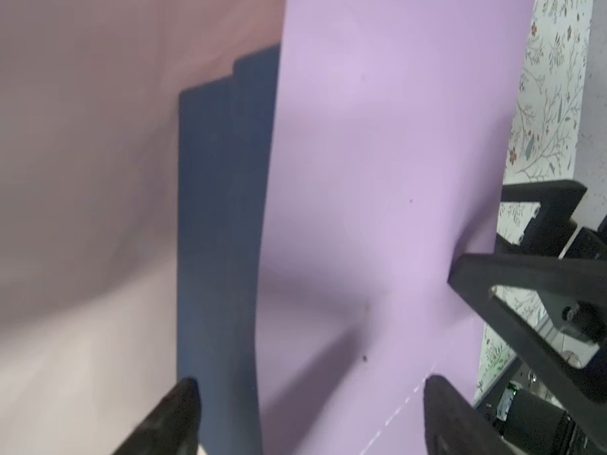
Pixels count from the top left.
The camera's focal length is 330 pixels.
Operator: What is the depth separation between the surface at x=404, y=159 and the surface at x=490, y=291, the farther of the two? (in meters)
Robot: 0.041
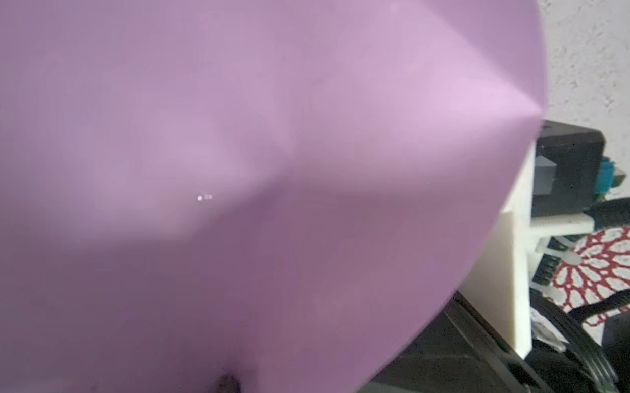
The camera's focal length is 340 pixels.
Operator: What is the depth separation between the surface at x=574, y=157 and the surface at x=617, y=339, the farther of the two? (in meters)
Robot: 0.056
